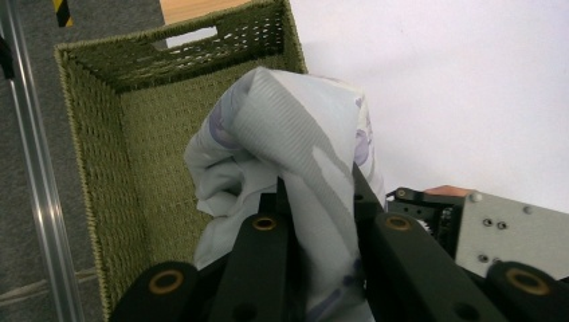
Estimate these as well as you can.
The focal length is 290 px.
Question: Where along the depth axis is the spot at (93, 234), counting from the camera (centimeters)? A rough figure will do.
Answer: 29 cm

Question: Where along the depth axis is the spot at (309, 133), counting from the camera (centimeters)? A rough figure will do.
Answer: 7 cm

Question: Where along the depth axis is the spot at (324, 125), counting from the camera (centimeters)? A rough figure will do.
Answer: 8 cm

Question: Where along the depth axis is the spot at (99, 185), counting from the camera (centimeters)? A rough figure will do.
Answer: 32 cm

